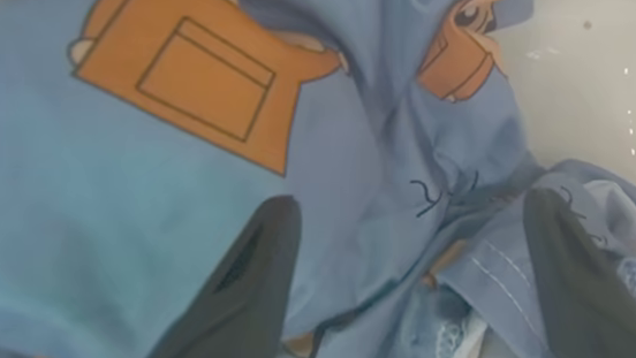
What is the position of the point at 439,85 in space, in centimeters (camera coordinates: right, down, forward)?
(3.0, -2.3, 13.8)

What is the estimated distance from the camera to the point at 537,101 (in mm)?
199

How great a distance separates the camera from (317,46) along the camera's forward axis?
0.133 metres

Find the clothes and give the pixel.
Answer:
(39, 200)

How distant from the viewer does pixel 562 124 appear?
0.654ft

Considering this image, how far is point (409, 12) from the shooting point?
0.433ft

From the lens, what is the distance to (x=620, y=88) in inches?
7.69

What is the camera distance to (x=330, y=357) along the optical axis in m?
0.155

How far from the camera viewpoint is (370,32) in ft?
0.436

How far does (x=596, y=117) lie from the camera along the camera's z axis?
19.8cm
